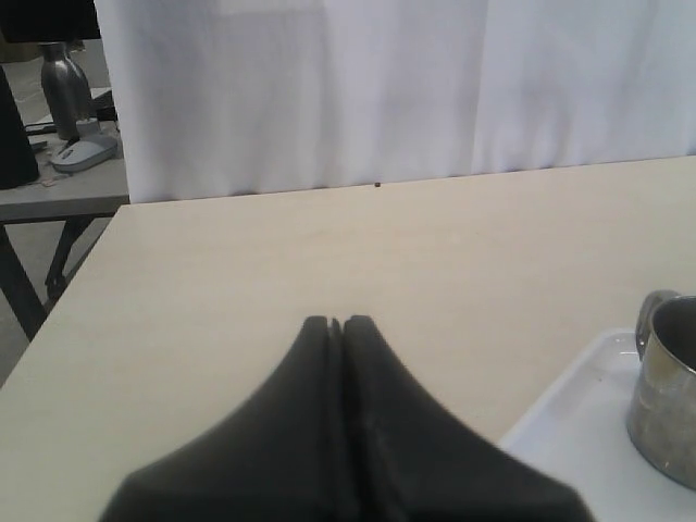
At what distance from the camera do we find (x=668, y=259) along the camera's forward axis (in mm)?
542

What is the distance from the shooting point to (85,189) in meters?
0.908

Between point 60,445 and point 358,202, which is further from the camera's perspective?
point 358,202

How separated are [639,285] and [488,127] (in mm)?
305

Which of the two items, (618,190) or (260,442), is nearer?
(260,442)

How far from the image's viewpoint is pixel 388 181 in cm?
75.6

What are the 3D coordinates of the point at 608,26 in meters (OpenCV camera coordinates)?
(0.327, -0.261, 0.672)

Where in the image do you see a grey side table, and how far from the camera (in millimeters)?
[64,190], 915 millimeters

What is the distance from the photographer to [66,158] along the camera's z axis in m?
1.007

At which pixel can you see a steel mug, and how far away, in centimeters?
(666, 393), 30.6 centimeters

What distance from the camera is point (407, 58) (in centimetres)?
67.6

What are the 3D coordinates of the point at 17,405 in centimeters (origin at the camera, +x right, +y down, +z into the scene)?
(-25.7, 13.2, 42.4)

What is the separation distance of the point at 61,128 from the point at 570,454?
119.8 cm

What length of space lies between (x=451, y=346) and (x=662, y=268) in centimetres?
24.3

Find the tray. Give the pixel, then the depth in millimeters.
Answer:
[567,434], 365 millimeters

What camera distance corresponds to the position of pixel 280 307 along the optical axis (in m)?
0.514

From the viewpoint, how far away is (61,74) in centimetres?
115.1

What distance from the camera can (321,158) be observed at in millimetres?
734

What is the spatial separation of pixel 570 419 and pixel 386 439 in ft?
1.169

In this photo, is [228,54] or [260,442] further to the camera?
[228,54]
